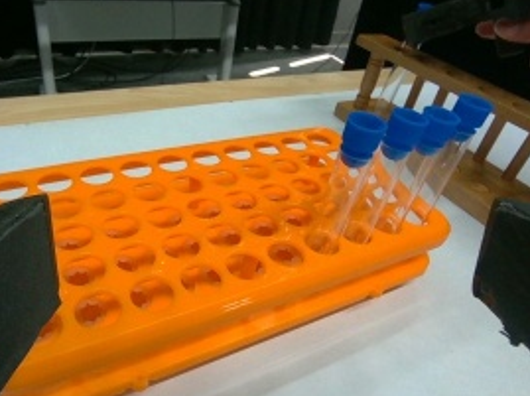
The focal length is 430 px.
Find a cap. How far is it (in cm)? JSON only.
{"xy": [365, 129], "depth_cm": 16.9}
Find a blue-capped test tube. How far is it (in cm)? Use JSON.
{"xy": [408, 121], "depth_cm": 18.8}
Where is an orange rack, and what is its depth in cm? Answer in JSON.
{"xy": [194, 276], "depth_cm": 19.4}
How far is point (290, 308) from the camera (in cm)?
21.1
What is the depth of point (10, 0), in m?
1.869
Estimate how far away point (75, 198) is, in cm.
22.1
